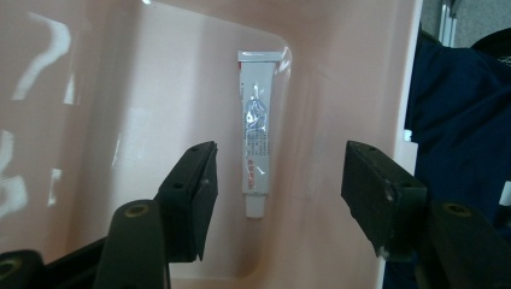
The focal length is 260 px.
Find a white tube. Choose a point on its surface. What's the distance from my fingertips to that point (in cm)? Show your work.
Where the fingertips would meet: at (277, 161), depth ≈ 11.4 cm
White tube: at (258, 63), depth ≈ 20.7 cm
Forward = object depth − fingertip depth = 20.7 − 11.4 = 9.3 cm
Right of the fingertips ≈ -0.7 cm
Down from the fingertips ≈ -7.2 cm
Distance = √(forward² + right² + down²) = √(9.3² + (-0.7)² + (-7.2)²) = 11.8 cm
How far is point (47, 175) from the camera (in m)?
0.164
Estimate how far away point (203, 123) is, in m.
0.204
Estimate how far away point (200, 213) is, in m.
0.079
